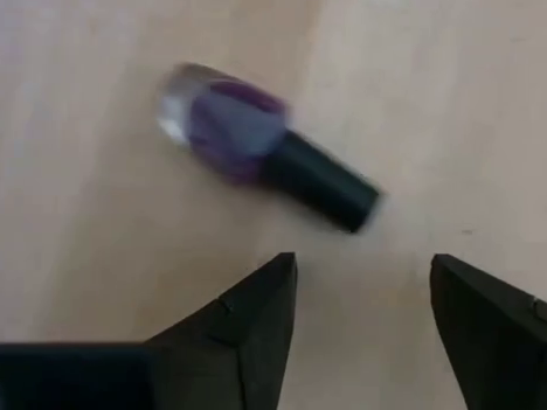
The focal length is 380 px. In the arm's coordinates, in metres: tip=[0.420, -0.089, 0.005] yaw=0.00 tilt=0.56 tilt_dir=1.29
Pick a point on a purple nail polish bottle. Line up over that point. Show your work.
Purple nail polish bottle: at (229, 130)
Spot straight below the gripper: (359, 265)
Error right in the picture ~ -0.038 m
Error up in the picture ~ 0.033 m
Picture right, in the arm's axes = (cos(yaw), sin(yaw)) = (cos(0.00), sin(0.00)) = (1.000, 0.000)
Picture up, in the arm's axes = (-sin(yaw), cos(yaw)) = (0.000, 1.000)
Move = error right * picture right + error up * picture up = -0.038 * (1.000, 0.000) + 0.033 * (0.000, 1.000) = (-0.038, 0.033) m
New position = tip + move = (0.420, -0.089) + (-0.038, 0.033) = (0.382, -0.056) m
Distance to move = sqrt((-0.038)**2 + 0.033**2) = 0.050 m
Lined up before the move (within 0.02 m)? 0.050 >= 0.02, so no
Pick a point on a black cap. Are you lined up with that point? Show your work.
Black cap: at (323, 187)
Spot straight below the gripper: (359, 265)
Error right in the picture ~ -0.014 m
Error up in the picture ~ 0.020 m
Picture right, in the arm's axes = (cos(yaw), sin(yaw)) = (cos(0.00), sin(0.00)) = (1.000, 0.000)
Picture up, in the arm's axes = (-sin(yaw), cos(yaw)) = (0.000, 1.000)
Move = error right * picture right + error up * picture up = -0.014 * (1.000, 0.000) + 0.020 * (0.000, 1.000) = (-0.014, 0.020) m
New position = tip + move = (0.420, -0.089) + (-0.014, 0.020) = (0.406, -0.069) m
Distance to move = sqrt((-0.014)**2 + 0.020**2) = 0.024 m
Lined up (within 0.02 m)? 0.024 >= 0.02, so no
